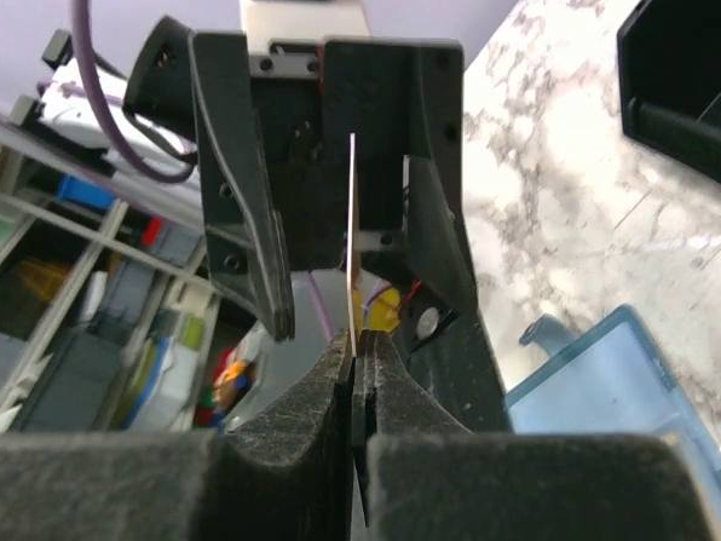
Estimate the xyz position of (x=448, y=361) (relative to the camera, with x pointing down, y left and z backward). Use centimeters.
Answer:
(7.5, -7.3, -43.3)

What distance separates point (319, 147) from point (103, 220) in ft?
8.627

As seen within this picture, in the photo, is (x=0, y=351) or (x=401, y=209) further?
(x=0, y=351)

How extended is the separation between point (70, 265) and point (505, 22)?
253.6 cm

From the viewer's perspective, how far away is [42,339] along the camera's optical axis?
2167 mm

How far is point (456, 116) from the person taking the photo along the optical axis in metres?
0.215

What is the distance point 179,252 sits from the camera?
259.6cm

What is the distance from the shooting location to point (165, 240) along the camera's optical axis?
2558mm

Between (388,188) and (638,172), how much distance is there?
190mm

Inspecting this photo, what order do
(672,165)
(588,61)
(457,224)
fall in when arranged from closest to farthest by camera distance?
(457,224), (672,165), (588,61)

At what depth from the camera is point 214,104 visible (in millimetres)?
193

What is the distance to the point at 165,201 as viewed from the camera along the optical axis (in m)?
0.749

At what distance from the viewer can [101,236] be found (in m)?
2.522

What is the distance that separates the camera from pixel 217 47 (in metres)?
0.196

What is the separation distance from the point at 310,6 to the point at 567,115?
281mm

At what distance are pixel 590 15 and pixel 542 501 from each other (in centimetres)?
52.8

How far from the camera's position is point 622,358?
0.275 meters

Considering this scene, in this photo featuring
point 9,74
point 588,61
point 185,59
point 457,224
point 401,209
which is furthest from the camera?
point 9,74

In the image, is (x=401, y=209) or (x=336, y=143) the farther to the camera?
(x=401, y=209)

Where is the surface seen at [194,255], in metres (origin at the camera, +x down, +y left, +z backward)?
(-0.071, 0.818, -2.631)

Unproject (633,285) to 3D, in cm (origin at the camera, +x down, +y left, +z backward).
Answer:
(0.9, -16.0, -29.9)

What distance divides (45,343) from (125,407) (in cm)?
41.4

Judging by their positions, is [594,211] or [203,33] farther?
[594,211]
